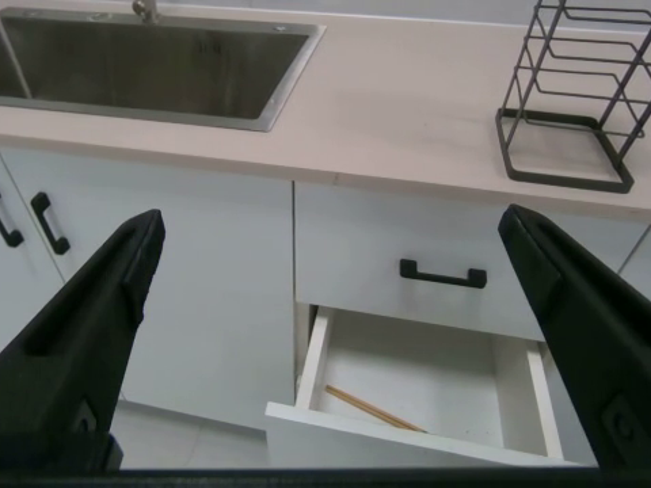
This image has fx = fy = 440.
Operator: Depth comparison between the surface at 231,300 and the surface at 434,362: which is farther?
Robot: surface at 434,362
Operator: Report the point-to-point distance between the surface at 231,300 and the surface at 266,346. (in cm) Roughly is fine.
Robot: 11
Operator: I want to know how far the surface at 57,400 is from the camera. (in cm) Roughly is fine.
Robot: 7
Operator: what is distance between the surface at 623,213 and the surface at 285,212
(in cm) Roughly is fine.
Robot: 35
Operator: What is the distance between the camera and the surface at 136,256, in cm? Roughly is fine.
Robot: 11
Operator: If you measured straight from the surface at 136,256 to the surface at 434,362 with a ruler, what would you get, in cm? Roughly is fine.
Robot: 73
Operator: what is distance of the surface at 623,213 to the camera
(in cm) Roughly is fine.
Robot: 45
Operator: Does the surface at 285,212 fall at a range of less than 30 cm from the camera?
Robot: no
